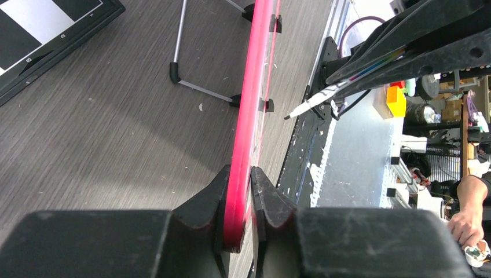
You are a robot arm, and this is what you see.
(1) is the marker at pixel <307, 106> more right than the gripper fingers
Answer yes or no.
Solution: Yes
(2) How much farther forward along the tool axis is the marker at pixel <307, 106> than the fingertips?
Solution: 11 cm forward.
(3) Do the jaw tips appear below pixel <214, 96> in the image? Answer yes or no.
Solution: Yes.
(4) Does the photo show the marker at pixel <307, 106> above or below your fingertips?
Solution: Above.
